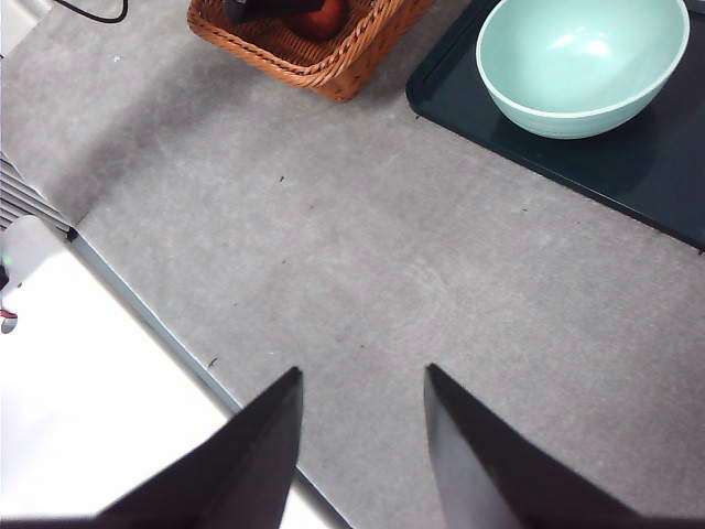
(1) which one closer to camera, the point at <13, 324> or the point at <250, 421>?
Solution: The point at <250, 421>.
(2) What distance is the point at <451, 461> from the camera at in cm?
Solution: About 9.7 cm.
(3) is the point at <529, 391> behind the point at <411, 248> depth-wise
Solution: No.
(4) What is the direct line distance between the point at <674, 319> and the point at <250, 421> in cm?
Solution: About 27.5 cm.
